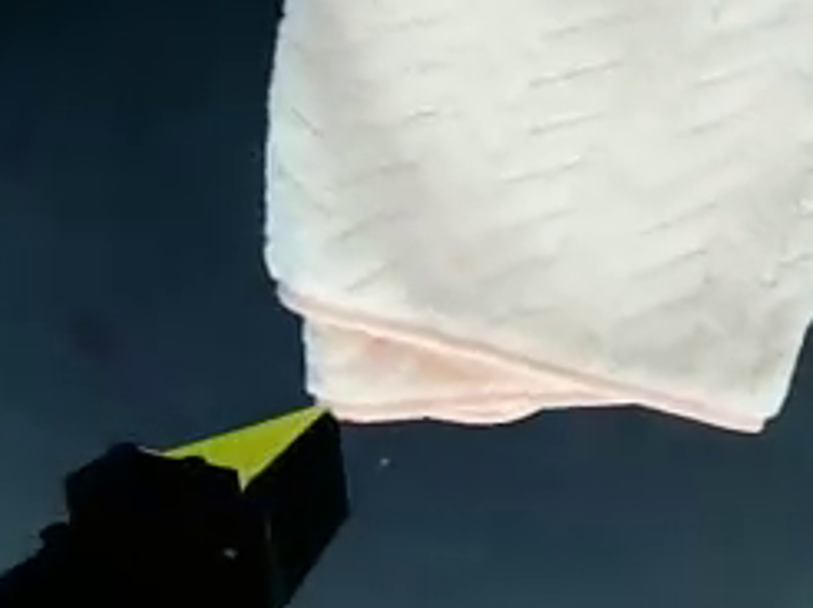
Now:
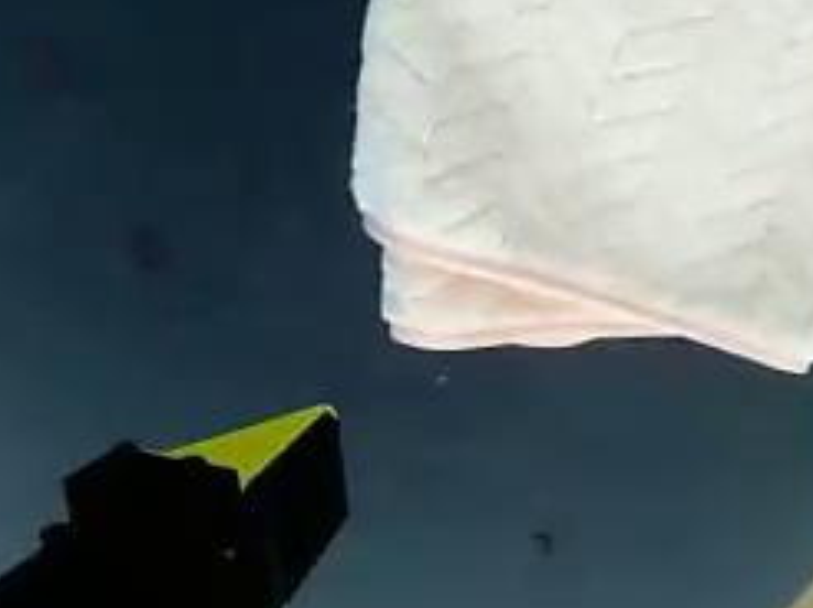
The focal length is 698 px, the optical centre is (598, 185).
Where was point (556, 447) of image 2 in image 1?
[515, 531]
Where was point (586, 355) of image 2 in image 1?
[534, 430]
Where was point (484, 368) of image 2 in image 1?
[428, 450]
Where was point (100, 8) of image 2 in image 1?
[40, 92]
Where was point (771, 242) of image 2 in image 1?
[708, 294]
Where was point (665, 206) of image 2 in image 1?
[590, 263]
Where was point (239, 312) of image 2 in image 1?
[181, 395]
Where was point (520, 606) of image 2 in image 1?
out of view
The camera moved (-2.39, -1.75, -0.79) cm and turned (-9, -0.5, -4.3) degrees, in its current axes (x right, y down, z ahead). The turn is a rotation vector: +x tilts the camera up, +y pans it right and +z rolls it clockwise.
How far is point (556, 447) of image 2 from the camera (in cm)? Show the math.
Match in image 1: (515, 531)
Lens distortion: too large to triangulate
Depth: about 30.4 cm
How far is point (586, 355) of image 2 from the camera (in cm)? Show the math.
Match in image 1: (534, 430)
Lens distortion: too large to triangulate
Depth: about 28.9 cm
